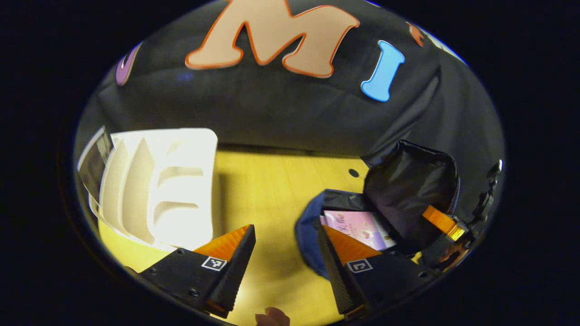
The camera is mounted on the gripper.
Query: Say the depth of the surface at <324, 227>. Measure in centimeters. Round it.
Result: 13 centimeters
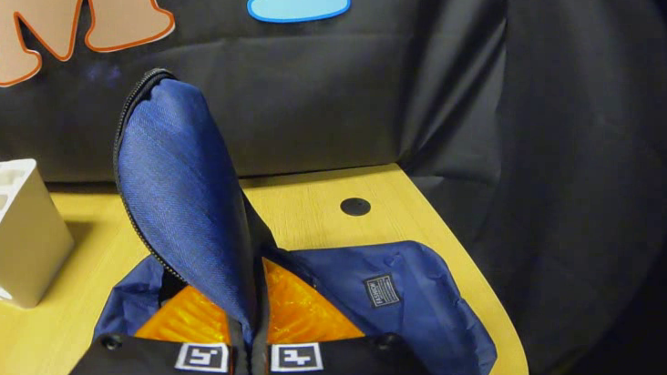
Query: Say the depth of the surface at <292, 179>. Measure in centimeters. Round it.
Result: 67 centimeters
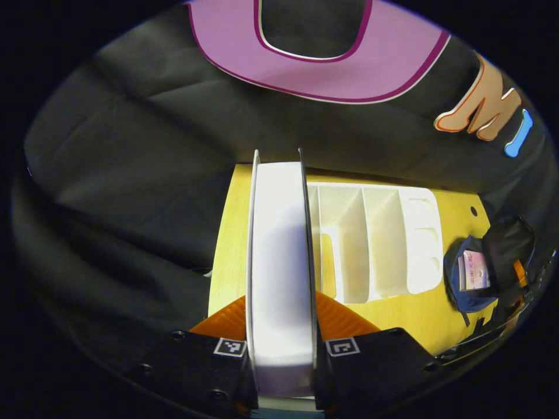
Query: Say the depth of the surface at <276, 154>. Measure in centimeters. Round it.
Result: 40 centimeters
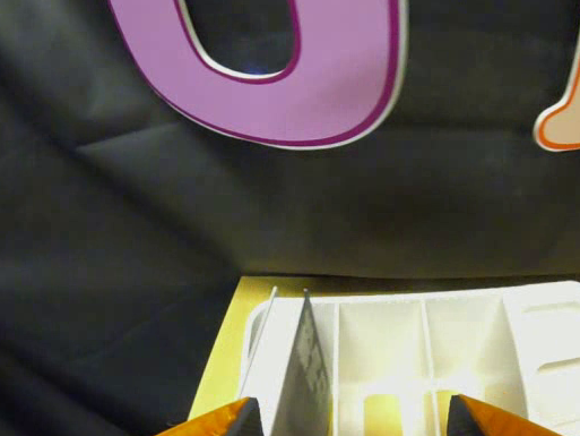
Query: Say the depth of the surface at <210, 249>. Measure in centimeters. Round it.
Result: 49 centimeters
